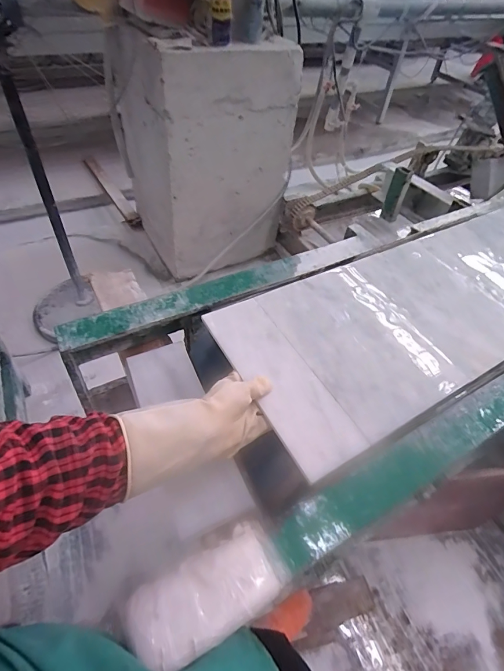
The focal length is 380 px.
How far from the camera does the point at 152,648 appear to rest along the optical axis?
0.379 m

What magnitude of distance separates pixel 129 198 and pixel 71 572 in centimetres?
183.0

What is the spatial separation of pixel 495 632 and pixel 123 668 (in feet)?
3.481

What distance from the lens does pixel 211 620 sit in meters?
0.397

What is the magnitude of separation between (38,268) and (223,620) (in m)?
1.969

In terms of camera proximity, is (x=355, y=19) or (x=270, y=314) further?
(x=355, y=19)

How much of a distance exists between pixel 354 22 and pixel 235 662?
227.9cm

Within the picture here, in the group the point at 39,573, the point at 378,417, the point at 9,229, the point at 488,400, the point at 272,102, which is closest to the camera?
the point at 378,417

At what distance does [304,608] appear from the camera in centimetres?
84.7

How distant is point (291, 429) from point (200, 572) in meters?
0.194

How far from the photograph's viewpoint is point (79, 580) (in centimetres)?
101.8

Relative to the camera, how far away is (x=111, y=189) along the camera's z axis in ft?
7.406

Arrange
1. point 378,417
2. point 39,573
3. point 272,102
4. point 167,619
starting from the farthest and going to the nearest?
point 272,102
point 39,573
point 378,417
point 167,619

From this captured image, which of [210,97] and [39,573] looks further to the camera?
[210,97]

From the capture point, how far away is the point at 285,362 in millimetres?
580

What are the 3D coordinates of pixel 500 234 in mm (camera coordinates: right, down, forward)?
(571, -235, 849)

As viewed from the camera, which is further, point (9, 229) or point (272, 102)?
point (9, 229)

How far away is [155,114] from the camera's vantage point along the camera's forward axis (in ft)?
4.034

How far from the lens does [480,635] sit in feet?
3.271

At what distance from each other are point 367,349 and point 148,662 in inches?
18.02

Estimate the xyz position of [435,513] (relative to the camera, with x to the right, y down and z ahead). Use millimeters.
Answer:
(455, 437, 974)

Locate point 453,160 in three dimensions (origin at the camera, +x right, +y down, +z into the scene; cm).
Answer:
(120.7, -105.4, 216.9)

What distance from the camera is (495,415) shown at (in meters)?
0.583
